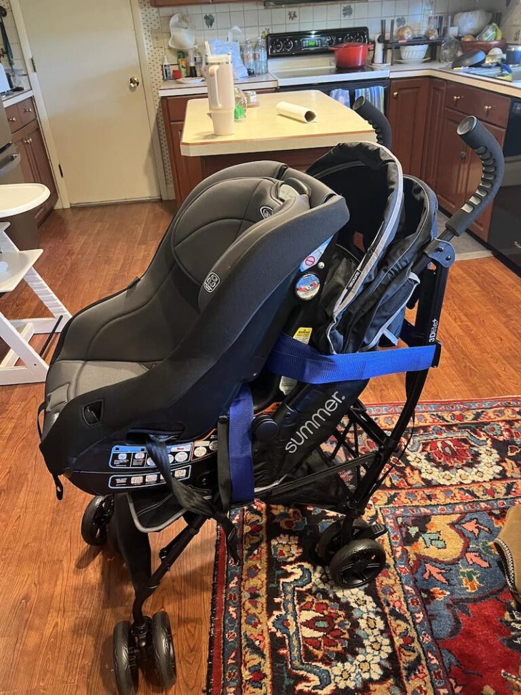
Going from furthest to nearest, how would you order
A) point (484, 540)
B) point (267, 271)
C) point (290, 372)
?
1. point (484, 540)
2. point (290, 372)
3. point (267, 271)

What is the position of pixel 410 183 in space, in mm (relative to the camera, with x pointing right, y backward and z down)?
(305, -1073, -333)

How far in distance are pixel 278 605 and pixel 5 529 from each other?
34.2 inches

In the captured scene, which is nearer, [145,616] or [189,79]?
[145,616]

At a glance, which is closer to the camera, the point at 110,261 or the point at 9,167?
the point at 9,167

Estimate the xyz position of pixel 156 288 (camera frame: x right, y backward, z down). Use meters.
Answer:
(-0.26, -1.34, -0.15)

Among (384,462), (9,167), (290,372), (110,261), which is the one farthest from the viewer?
(110,261)

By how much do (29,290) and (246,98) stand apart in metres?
1.62

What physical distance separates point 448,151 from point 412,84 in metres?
0.58

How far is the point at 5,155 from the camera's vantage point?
9.48 ft

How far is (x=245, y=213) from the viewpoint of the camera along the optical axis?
1190 millimetres

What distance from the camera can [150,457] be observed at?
1016 mm

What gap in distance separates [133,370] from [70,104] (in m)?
3.78

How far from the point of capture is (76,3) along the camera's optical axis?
393cm

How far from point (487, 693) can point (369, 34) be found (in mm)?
4457

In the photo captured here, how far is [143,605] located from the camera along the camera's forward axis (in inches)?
54.0

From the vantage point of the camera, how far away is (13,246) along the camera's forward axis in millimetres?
2367

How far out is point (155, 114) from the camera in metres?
4.30

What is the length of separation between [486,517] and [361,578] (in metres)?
0.44

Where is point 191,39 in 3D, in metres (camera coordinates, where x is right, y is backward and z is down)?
(-0.52, -4.00, -2.34)

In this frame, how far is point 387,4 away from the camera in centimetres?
408

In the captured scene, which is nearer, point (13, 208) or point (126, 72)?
point (13, 208)

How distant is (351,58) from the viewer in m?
3.85
